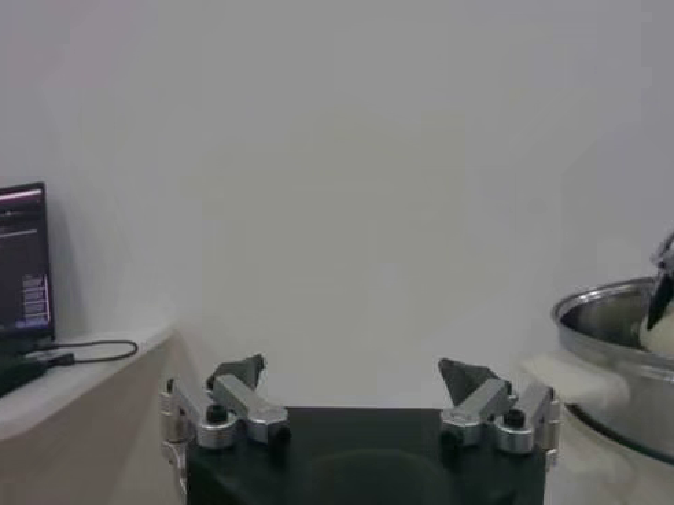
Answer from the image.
Out of the surface at (266, 201) and the surface at (604, 434), closest to the camera is the surface at (604, 434).
Between the surface at (604, 434) and the surface at (102, 25), the distance is 84.3 cm.
From the lens, the surface at (518, 273) is about 68.9 cm away.
Straight-line distance, the surface at (391, 148) to the surface at (479, 94): 15.2 cm.
Measured point to point, the surface at (266, 201) and the surface at (518, 273) are 40.4 cm apart.
From the lens, the surface at (391, 148) is about 69.1 cm away.
